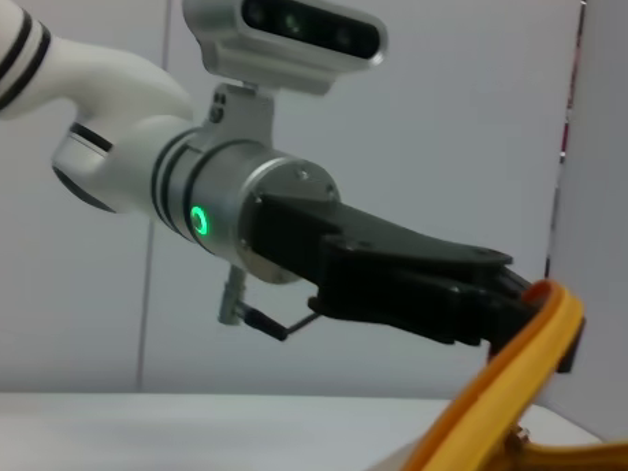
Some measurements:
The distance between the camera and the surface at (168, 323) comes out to seventy-seven centimetres.
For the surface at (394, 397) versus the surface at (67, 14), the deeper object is the surface at (394, 397).
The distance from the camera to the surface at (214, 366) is seventy-nine centimetres.
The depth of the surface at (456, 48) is eighty-one centimetres.
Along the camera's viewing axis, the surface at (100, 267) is seventy-five centimetres out.
